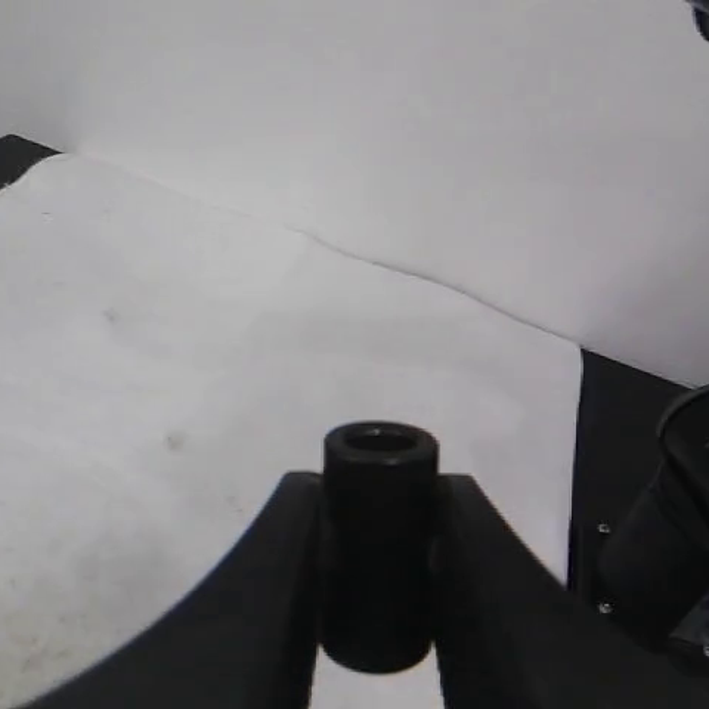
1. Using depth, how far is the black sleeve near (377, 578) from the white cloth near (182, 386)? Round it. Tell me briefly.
The 3D distance between the black sleeve near (377, 578) and the white cloth near (182, 386) comes to 0.47m.
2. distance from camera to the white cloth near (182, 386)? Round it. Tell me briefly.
The white cloth near (182, 386) appears at a camera distance of 0.55m.
